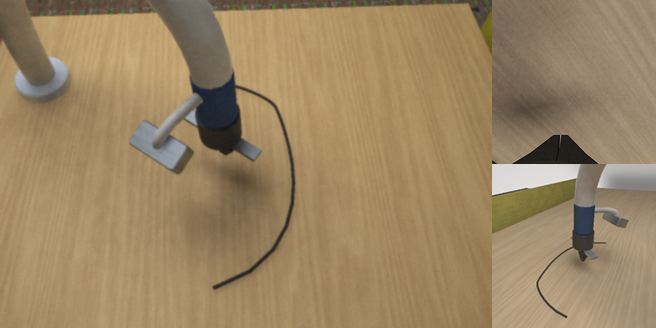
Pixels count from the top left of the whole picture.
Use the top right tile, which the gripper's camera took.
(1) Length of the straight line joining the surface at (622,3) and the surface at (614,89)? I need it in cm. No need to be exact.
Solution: ~7 centimeters
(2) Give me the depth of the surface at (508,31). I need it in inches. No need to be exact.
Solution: Around 5 inches.
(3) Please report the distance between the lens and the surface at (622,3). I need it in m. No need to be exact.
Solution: I'd say 0.12 meters.
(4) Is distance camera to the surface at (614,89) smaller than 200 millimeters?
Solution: yes
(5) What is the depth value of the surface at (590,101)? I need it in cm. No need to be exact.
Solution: Maybe 15 centimeters.
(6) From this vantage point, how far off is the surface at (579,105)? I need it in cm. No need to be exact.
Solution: Roughly 15 centimeters.
